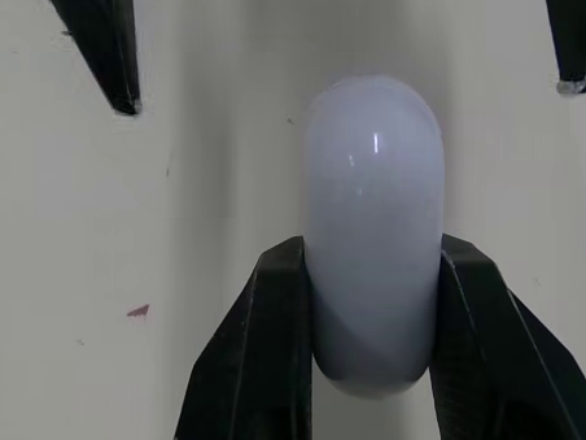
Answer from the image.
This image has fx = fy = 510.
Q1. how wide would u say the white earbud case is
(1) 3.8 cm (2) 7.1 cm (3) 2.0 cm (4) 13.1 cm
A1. (3)

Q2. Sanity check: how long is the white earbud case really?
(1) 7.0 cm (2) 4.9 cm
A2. (2)

